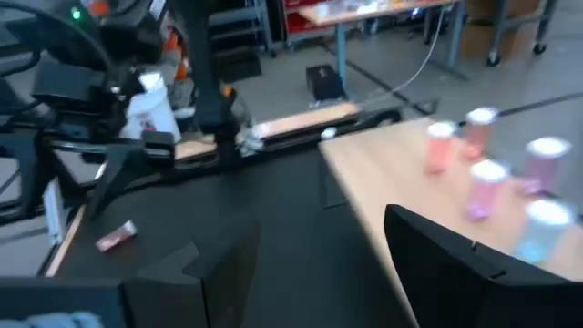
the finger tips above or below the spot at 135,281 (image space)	Above.
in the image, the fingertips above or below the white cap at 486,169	Below.
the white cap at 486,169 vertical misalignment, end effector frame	Down by 4.8 cm.
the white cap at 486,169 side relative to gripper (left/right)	Right.
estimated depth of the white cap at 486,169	28.5 cm.
